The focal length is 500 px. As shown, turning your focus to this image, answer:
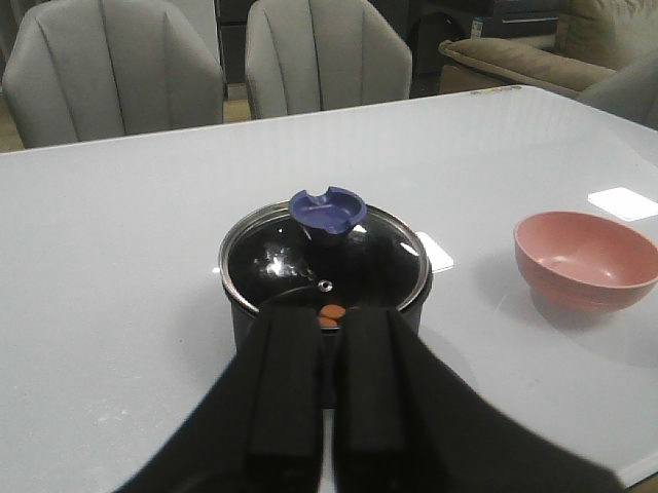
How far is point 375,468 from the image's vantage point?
0.253 feet

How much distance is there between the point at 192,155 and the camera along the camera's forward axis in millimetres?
812

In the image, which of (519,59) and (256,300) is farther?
(519,59)

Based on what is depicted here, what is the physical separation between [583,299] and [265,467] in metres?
0.449

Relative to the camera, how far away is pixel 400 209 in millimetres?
668

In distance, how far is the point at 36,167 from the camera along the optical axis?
765mm

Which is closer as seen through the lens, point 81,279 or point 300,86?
point 81,279

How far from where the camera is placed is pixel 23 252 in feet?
1.886

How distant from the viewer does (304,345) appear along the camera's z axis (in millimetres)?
98

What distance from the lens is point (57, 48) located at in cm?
119.3

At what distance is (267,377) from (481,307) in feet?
1.463

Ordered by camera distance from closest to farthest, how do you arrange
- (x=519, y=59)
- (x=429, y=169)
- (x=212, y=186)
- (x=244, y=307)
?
(x=244, y=307) → (x=212, y=186) → (x=429, y=169) → (x=519, y=59)

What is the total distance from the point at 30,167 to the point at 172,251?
34.7 centimetres

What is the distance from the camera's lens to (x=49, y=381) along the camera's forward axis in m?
0.417

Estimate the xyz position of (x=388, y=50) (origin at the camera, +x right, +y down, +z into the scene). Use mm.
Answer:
(162, -481, 1407)

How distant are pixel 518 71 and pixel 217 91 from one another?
1.006 m

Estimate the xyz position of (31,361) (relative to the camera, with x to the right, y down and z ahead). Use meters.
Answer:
(-0.256, 0.118, 0.437)

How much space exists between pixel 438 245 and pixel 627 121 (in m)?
0.614

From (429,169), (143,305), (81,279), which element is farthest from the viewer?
(429,169)

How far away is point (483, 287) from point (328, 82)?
3.470ft

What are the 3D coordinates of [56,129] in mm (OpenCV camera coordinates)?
(-646, -221, 1199)

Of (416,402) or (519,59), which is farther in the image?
(519,59)

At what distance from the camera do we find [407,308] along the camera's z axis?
366mm
